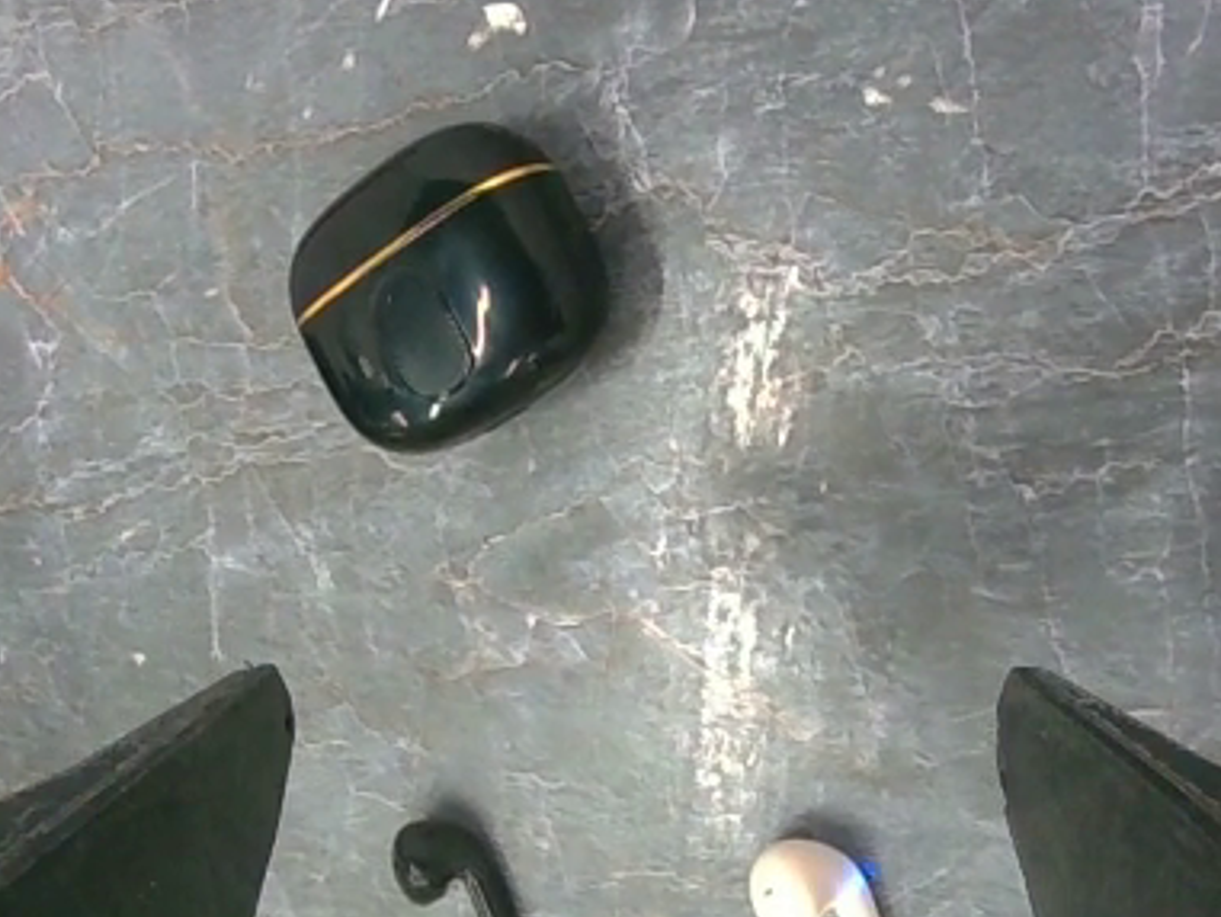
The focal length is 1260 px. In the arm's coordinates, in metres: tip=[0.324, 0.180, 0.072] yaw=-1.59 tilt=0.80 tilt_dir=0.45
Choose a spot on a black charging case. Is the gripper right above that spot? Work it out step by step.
Black charging case: at (453, 280)
Spot straight below the gripper: (801, 594)
Gap right in the picture ≈ -0.047 m
Gap up in the picture ≈ 0.050 m
Picture right, in the arm's axes = (cos(yaw), sin(yaw)) = (cos(-1.59), sin(-1.59)) = (-0.019, -1.000)
Picture up, in the arm's axes = (-sin(yaw), cos(yaw)) = (1.000, -0.019)
Move = gap right * picture right + gap up * picture up = -0.047 * (-0.019, -1.000) + 0.050 * (1.000, -0.019) = (0.051, 0.046) m
New position = tip + move = (0.324, 0.180) + (0.051, 0.046) = (0.375, 0.226) m
Distance to move = sqrt(0.051^2 + 0.046^2) = 0.069 m
Lined up (within 0.02 m)? 0.069 >= 0.02, so no
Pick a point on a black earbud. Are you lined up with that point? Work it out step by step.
Black earbud: at (431, 851)
Spot straight below the gripper: (801, 594)
Gap right in the picture ≈ -0.070 m
Gap up in the picture ≈ -0.054 m
Picture right, in the arm's axes = (cos(yaw), sin(yaw)) = (cos(-1.59), sin(-1.59)) = (-0.019, -1.000)
Picture up, in the arm's axes = (-sin(yaw), cos(yaw)) = (1.000, -0.019)
Move = gap right * picture right + gap up * picture up = -0.070 * (-0.019, -1.000) + (-0.054) * (1.000, -0.019) = (-0.053, 0.071) m
New position = tip + move = (0.324, 0.180) + (-0.053, 0.071) = (0.271, 0.251) m
Distance to move = sqrt((-0.053)^2 + 0.071^2) = 0.089 m
Lined up (within 0.02 m)? 0.089 >= 0.02, so no
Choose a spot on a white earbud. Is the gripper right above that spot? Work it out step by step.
White earbud: at (802, 876)
Spot straight below the gripper: (801, 594)
Gap right in the picture ≈ 0.004 m
Gap up in the picture ≈ -0.045 m
Picture right, in the arm's axes = (cos(yaw), sin(yaw)) = (cos(-1.59), sin(-1.59)) = (-0.019, -1.000)
Picture up, in the arm's axes = (-sin(yaw), cos(yaw)) = (1.000, -0.019)
Move = gap right * picture right + gap up * picture up = 0.004 * (-0.019, -1.000) + (-0.045) * (1.000, -0.019) = (-0.045, -0.003) m
New position = tip + move = (0.324, 0.180) + (-0.045, -0.003) = (0.279, 0.177) m
Distance to move = sqrt((-0.045)^2 + (-0.003)^2) = 0.045 m
Lined up (within 0.02 m)? 0.045 >= 0.02, so no
